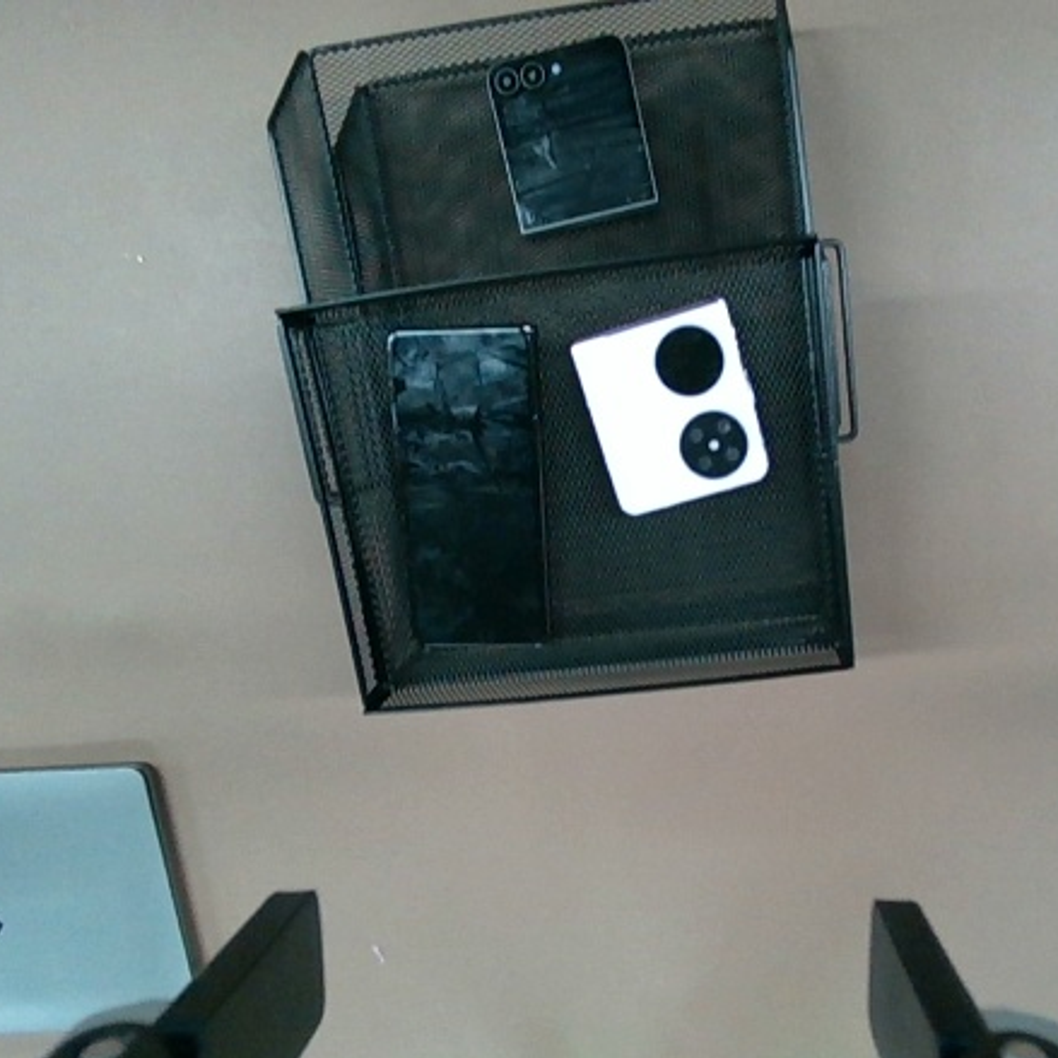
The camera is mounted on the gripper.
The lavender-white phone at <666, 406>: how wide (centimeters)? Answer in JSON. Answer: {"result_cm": 7.4}
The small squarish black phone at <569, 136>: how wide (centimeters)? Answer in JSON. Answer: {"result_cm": 7.2}
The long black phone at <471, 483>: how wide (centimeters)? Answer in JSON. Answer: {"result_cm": 7.2}
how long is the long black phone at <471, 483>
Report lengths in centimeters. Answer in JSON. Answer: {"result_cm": 15.4}
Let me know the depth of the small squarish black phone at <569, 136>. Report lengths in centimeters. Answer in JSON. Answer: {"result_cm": 46.5}
